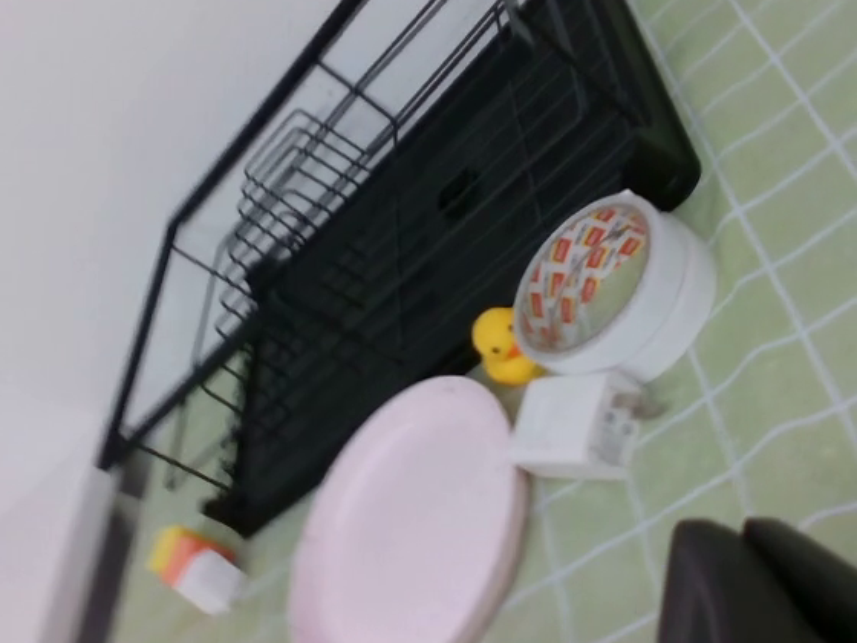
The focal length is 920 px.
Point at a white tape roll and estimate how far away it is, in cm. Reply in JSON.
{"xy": [617, 290], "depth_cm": 47.7}
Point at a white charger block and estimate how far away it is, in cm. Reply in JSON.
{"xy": [576, 427], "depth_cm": 40.6}
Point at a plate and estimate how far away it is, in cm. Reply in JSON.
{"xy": [409, 545], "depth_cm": 49.8}
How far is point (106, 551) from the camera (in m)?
0.963
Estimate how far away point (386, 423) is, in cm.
56.2
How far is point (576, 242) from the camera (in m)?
0.479
